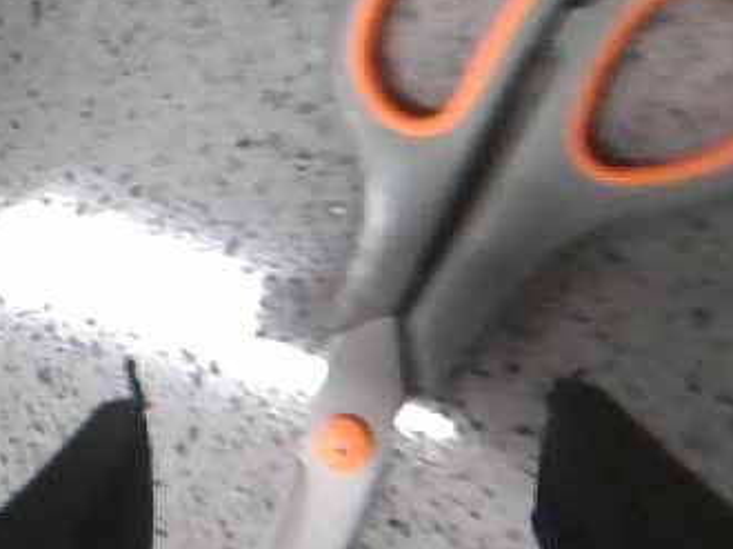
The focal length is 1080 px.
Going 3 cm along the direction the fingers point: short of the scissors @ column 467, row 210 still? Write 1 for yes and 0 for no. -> 1
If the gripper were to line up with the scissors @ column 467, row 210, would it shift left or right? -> Pretty sure it's right.
